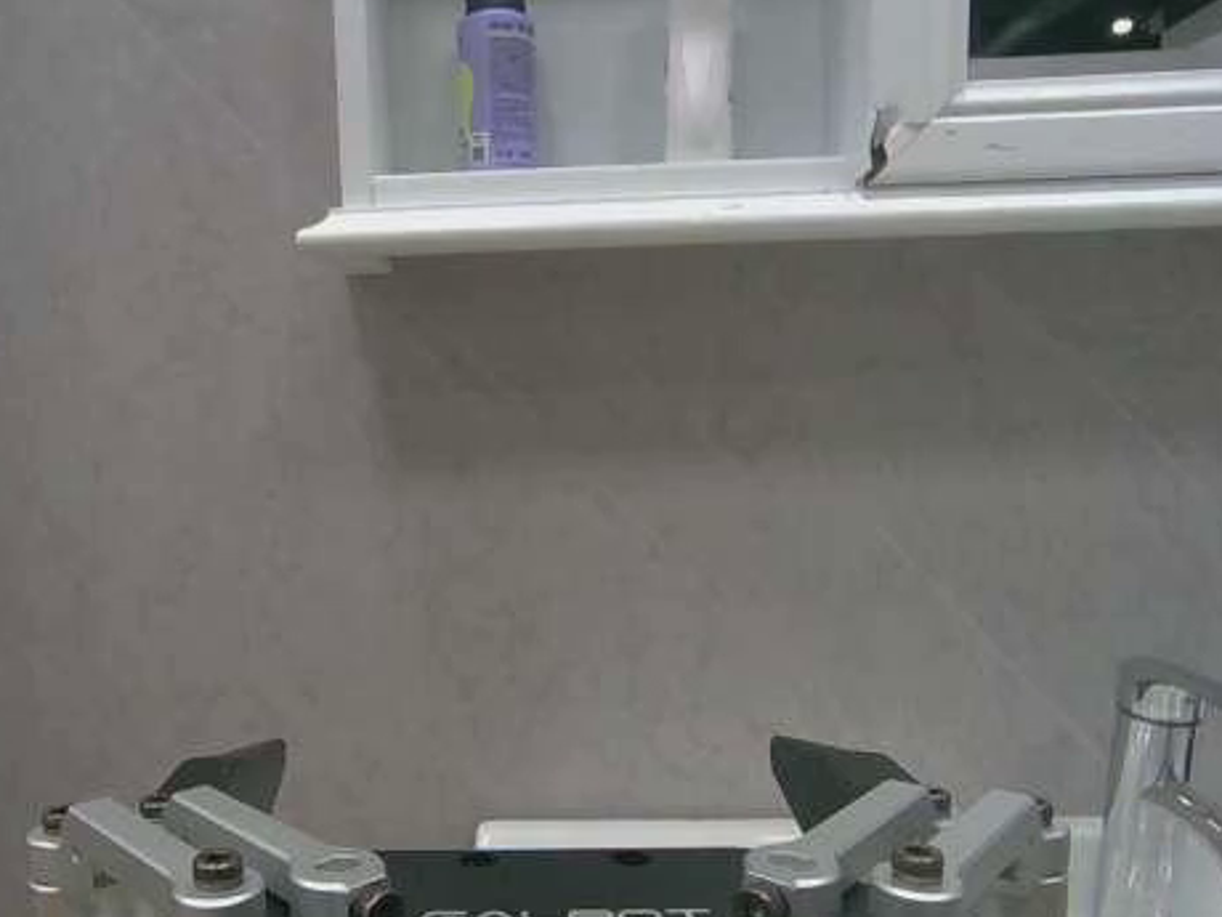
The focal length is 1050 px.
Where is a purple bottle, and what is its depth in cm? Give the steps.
Location: (500, 70)
Edges: (461, 66), (536, 61)
Apparent span = sqrt((536 - 461)^2 + (66 - 61)^2) = 75 px
Physical span ≈ 4.1 cm
Distance = focal length * physical span / apparent span = 1050 * 4.1 / 75 = 57.4 cm
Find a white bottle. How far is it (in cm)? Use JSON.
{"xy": [699, 30], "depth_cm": 54.6}
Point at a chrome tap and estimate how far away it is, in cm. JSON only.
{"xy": [1167, 809], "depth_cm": 55.9}
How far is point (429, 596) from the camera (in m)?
0.675
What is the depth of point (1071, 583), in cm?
64.3
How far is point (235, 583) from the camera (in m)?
0.684
